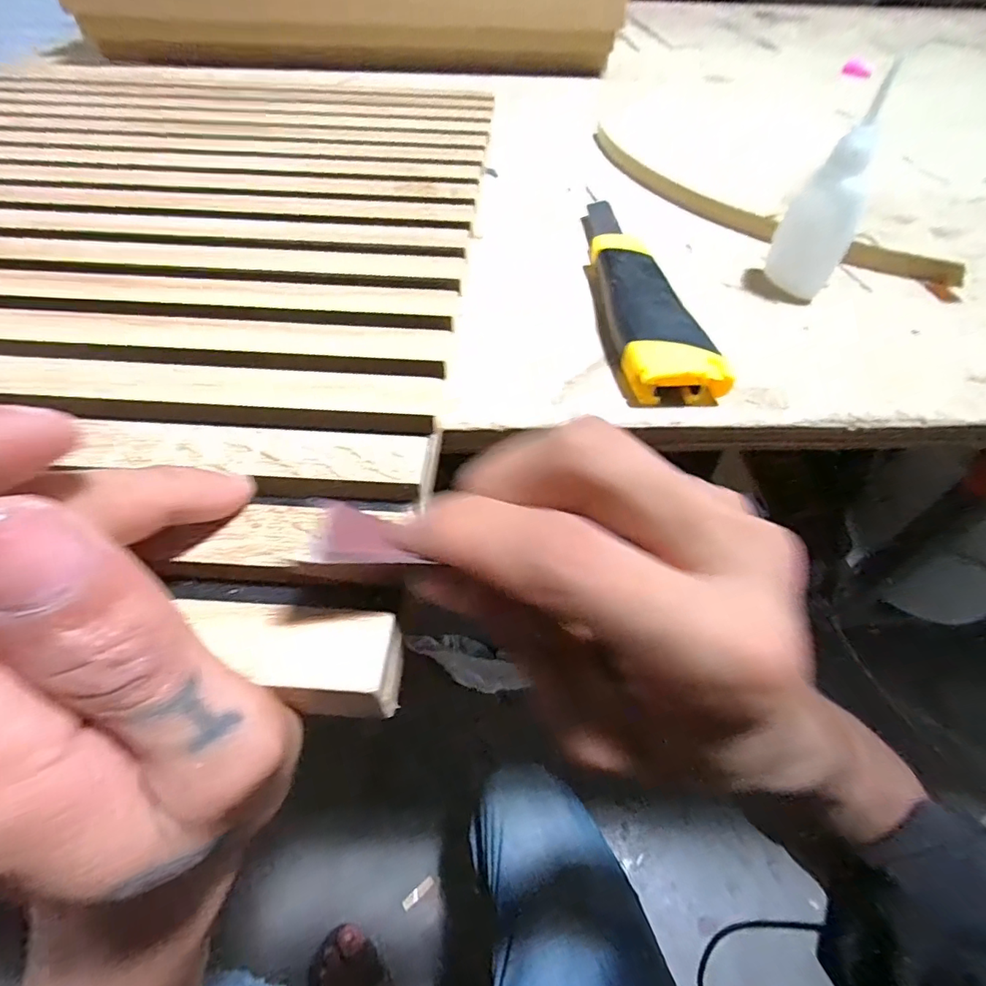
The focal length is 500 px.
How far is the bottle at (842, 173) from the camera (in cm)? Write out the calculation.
Edge pixels: (903, 57), (785, 295)
Actual size across the line of sight: about 12.8 cm
Apparent size = sqrt((903 - 785)^2 + (295 - 57)^2) = 266 px
Distance from the camera = focal length * actual size / apparent size = 500 * 12.8 / 266 = 24.1 cm
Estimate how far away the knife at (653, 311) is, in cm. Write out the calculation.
Edge pixels: (581, 217), (716, 403)
Actual size across the line of sight: about 11.9 cm
Apparent size = sqrt((716 - 581)^2 + (403 - 217)^2) = 230 px
Distance from the camera = focal length * actual size / apparent size = 500 * 11.9 / 230 = 25.9 cm
